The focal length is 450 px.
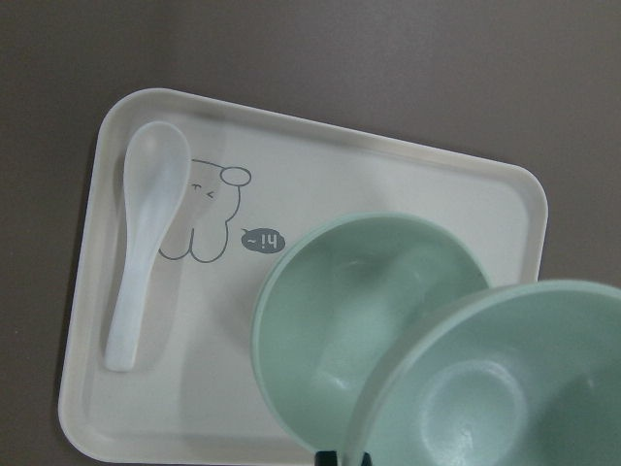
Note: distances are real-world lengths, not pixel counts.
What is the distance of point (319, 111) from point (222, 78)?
0.214 ft

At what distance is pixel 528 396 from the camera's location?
0.676 feet

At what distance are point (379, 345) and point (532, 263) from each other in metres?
0.139

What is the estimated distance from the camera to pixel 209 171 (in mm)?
280

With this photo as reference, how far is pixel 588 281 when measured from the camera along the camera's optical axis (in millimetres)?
363

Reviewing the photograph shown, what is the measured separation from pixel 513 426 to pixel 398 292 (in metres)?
0.114

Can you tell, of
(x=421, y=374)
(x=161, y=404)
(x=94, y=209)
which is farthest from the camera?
(x=161, y=404)

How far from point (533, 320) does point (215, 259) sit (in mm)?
181

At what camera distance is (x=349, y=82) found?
30.3 cm

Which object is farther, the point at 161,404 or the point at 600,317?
the point at 161,404

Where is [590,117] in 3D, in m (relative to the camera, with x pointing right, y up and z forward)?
(0.221, 0.093, 0.355)

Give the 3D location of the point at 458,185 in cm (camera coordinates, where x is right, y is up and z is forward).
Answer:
(10.7, 3.6, 32.6)

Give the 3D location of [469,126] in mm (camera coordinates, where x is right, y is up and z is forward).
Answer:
(115, 79, 328)

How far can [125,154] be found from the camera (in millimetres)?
262

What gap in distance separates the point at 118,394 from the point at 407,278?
0.195m

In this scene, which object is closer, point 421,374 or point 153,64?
point 421,374

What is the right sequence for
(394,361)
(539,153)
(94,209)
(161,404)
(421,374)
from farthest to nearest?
(539,153) > (161,404) > (94,209) > (421,374) > (394,361)

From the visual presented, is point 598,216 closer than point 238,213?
No

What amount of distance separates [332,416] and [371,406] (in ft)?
0.434

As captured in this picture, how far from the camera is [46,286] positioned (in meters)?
0.262

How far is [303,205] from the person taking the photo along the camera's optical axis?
0.298 metres

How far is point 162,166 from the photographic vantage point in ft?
0.846

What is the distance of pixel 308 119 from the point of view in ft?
0.956
